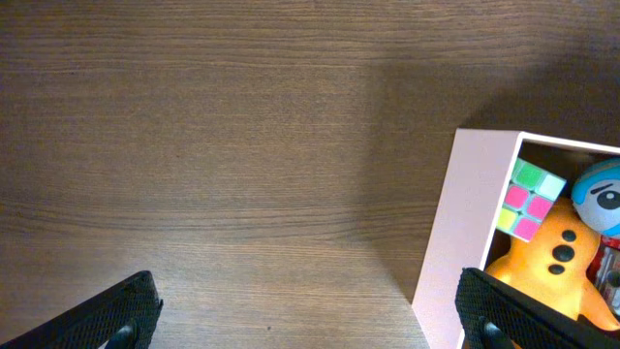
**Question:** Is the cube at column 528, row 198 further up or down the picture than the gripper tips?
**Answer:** up

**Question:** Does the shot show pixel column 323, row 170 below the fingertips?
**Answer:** no

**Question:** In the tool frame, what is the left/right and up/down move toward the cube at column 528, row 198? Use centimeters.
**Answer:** right by 17.0 centimeters / down by 5.1 centimeters

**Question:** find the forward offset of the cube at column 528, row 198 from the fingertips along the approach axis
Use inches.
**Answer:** roughly 5.5 inches

